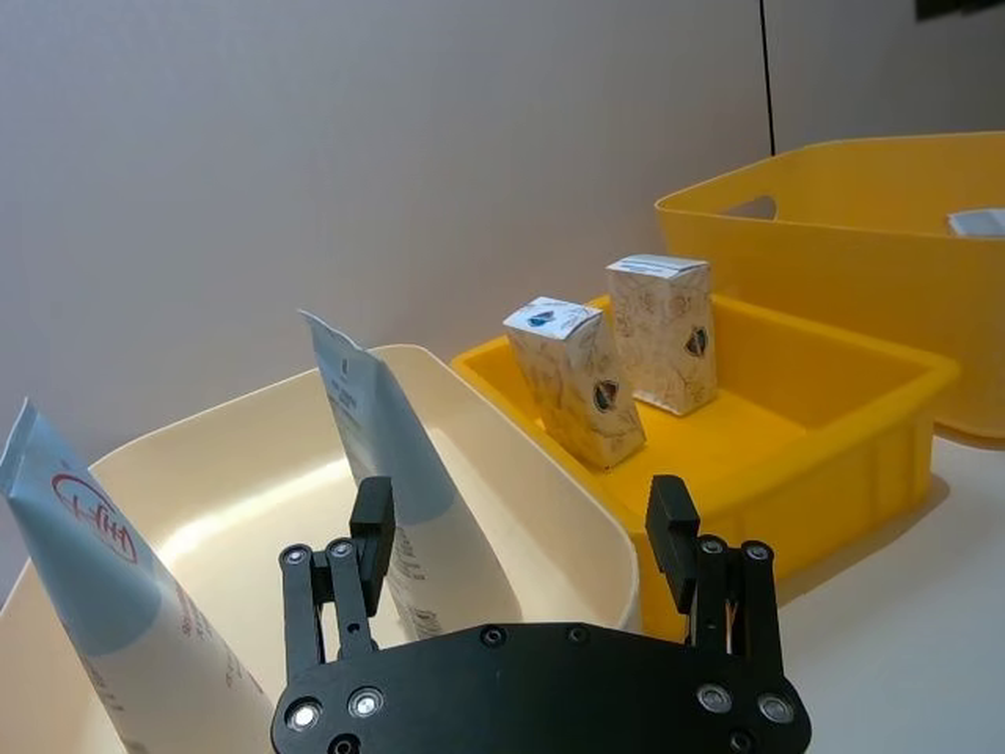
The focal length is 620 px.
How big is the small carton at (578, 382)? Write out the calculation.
Actual size ≈ 11.1 cm
Edge pixels: (543, 297), (613, 464)
Size in the image = √((613 - 543)² + (464 - 297)²) = 181 px
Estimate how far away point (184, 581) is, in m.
0.400
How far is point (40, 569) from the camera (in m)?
0.167
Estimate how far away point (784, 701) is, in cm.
11.8
